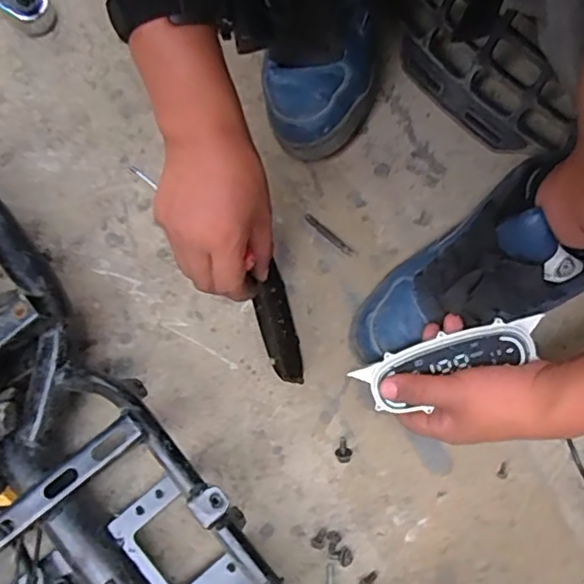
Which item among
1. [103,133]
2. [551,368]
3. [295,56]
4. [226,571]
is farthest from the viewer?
[103,133]

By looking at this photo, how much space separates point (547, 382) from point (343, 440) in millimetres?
193

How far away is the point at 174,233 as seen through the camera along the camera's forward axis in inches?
17.33

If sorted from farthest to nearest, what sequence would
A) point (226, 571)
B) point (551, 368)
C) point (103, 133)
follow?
point (103, 133), point (226, 571), point (551, 368)

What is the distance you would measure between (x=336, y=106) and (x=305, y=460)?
1.036 feet

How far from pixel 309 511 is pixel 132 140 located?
1.273 feet

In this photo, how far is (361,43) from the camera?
51.6 centimetres

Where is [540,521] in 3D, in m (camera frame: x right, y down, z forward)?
(0.218, 0.200, 0.484)

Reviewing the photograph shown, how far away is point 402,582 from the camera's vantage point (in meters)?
0.487

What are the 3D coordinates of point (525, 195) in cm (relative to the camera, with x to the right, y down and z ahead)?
(17.4, -7.1, 42.1)

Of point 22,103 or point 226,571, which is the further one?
point 22,103

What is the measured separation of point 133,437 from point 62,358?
96mm

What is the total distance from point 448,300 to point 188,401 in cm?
25.5

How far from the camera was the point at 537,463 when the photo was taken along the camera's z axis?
1.616 ft

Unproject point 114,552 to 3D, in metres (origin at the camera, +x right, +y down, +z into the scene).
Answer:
(-0.139, 0.208, 0.471)

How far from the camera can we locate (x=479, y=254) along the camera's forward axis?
1.421 ft

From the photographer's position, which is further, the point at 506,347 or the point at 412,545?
the point at 412,545

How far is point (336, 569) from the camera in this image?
491mm

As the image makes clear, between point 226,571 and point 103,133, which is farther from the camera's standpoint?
point 103,133

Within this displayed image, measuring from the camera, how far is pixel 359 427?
1.689ft

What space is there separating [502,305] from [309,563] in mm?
274

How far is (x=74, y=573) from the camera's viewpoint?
48.0cm

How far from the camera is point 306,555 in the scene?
0.498m
